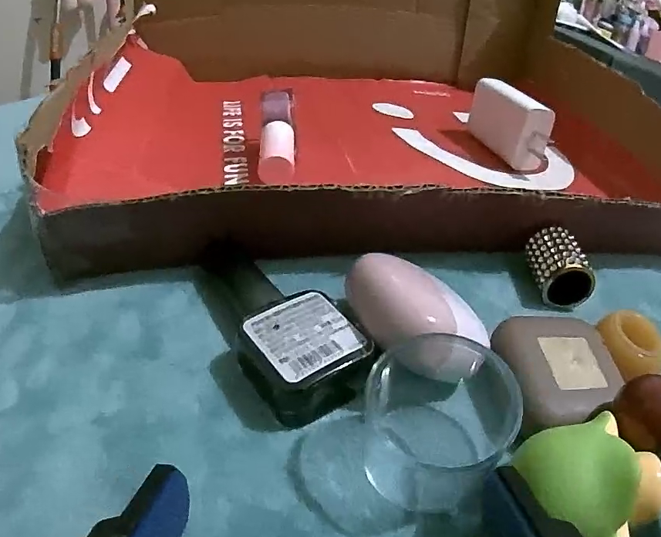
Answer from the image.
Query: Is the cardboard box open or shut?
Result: The cardboard box is open.
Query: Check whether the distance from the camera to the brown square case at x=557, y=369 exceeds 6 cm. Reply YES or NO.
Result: YES
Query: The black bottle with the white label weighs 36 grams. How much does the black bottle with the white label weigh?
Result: 36 grams
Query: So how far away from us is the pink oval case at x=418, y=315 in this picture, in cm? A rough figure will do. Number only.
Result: 13
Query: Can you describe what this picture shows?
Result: An open cardboard box with a red interior sits on a teal cloth, with a clear round container, a black bottle, a green toy and other small items in front of it.
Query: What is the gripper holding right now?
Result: Nothing, it looks empty.
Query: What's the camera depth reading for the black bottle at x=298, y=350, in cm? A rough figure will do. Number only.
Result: 14
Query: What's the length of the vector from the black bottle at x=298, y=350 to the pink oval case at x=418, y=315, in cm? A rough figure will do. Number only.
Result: 4
